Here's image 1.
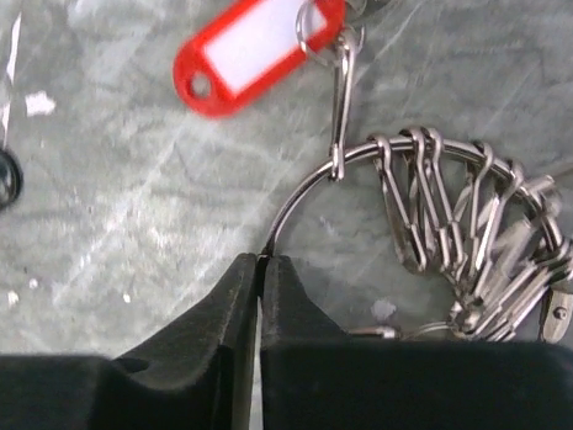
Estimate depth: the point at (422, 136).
About 13.7 cm from the camera.
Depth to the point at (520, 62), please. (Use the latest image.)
Maybe 13.2 cm.
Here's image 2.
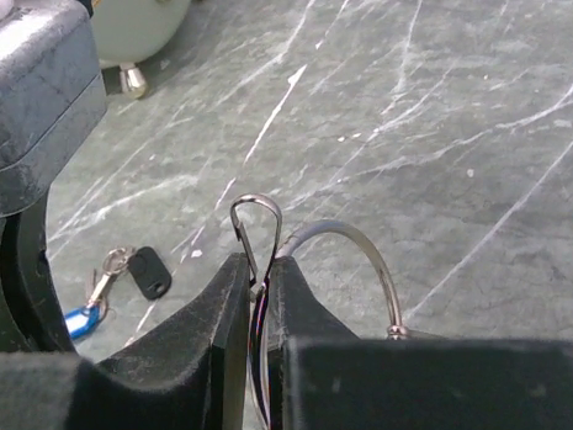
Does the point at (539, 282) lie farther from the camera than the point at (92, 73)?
yes
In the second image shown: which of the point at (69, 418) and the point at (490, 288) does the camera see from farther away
That's the point at (490, 288).
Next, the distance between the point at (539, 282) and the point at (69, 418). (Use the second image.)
It's about 24.6 cm.
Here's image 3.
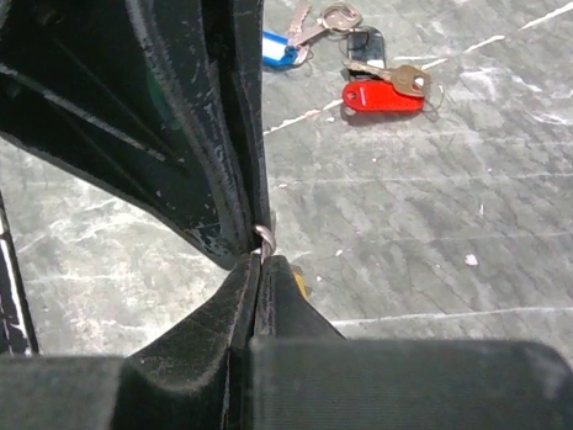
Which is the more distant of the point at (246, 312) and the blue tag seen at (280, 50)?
The blue tag seen at (280, 50) lies farther out.
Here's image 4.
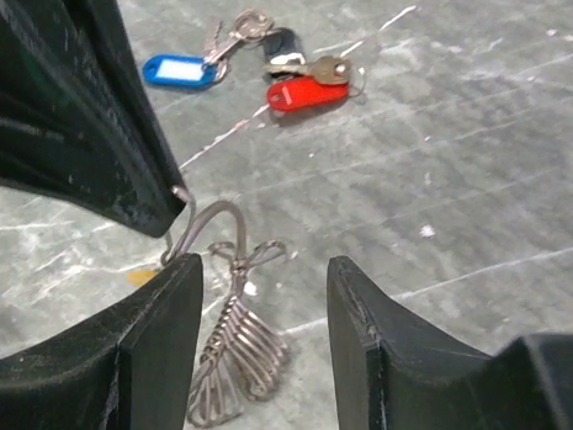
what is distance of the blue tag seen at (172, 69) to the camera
I'd estimate 32.9 cm.
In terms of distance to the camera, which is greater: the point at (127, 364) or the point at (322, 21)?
It's the point at (322, 21).
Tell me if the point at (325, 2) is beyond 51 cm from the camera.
no
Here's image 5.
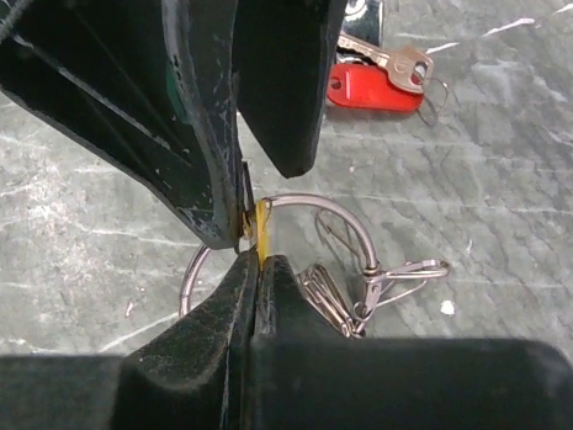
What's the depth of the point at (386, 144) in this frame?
Its depth is about 25.0 cm.
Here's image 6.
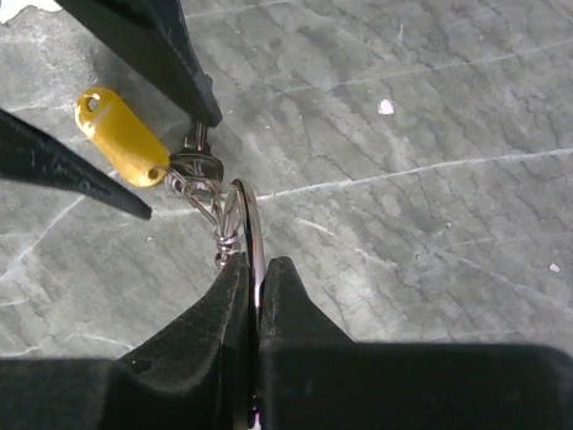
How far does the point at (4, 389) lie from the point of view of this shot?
About 3.3 cm from the camera.
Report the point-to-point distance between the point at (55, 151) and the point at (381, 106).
Best guess: 12.7 cm.
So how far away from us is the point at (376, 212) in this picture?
The camera is 22.4 cm from the point at (376, 212).
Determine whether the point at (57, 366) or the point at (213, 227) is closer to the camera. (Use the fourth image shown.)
Looks like the point at (57, 366).
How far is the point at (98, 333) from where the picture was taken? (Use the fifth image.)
23.6 cm or so.
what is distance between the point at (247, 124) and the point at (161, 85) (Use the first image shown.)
Straight line: 2.5 cm.
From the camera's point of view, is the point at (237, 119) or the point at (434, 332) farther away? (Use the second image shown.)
The point at (237, 119) is more distant.
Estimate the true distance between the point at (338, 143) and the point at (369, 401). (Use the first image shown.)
My estimate is 11.1 cm.
